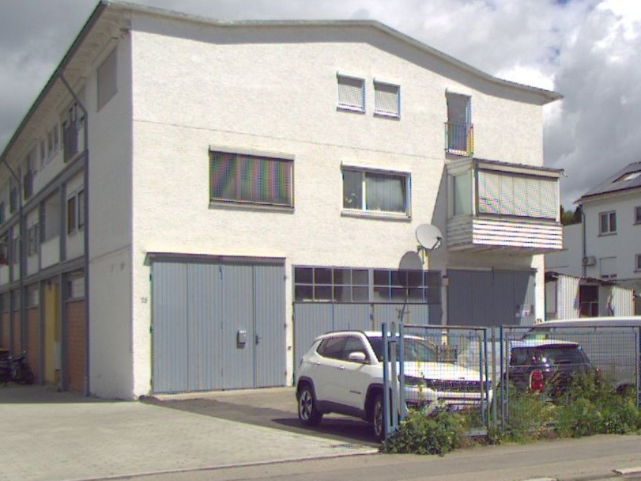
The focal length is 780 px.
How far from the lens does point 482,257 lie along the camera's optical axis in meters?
25.3

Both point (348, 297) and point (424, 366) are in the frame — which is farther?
point (348, 297)

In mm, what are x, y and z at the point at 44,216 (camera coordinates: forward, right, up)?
(32518, -11129, 898)

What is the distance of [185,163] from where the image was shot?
20772mm

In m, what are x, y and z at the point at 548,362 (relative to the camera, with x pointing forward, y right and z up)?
(11.12, 3.34, -1.71)

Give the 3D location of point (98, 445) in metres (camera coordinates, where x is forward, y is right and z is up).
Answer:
(9.60, -2.73, -2.43)

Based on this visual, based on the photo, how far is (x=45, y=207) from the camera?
1282 inches

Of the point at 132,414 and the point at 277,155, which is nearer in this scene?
the point at 132,414

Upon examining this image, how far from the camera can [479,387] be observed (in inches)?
432

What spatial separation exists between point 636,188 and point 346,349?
128 feet

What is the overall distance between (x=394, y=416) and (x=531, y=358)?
246 cm

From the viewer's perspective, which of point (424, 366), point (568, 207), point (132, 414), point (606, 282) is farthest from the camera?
point (568, 207)

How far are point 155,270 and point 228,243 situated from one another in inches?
84.2

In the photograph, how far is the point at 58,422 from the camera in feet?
42.0

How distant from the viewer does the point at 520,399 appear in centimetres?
1086

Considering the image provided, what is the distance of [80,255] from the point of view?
24.8 meters

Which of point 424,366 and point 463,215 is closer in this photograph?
point 424,366

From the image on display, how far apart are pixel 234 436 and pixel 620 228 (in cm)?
4146

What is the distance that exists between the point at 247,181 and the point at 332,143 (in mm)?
2765

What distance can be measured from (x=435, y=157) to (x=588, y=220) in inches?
1098

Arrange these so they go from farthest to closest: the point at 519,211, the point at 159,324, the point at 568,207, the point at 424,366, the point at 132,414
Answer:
the point at 568,207
the point at 519,211
the point at 159,324
the point at 132,414
the point at 424,366

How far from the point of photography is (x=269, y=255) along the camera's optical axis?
21670mm

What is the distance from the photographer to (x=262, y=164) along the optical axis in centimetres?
2226
